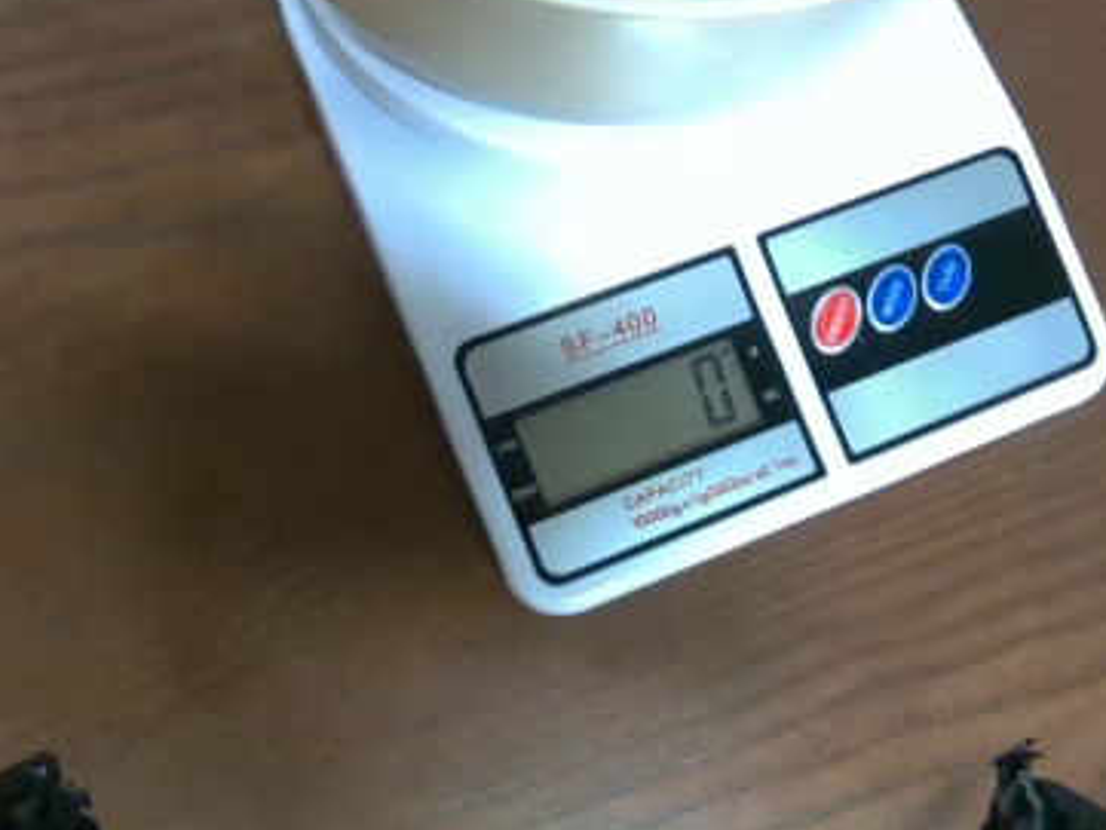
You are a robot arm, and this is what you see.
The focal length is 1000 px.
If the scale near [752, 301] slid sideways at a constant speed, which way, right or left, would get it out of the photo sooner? Right
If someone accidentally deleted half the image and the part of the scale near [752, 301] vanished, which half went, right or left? Right
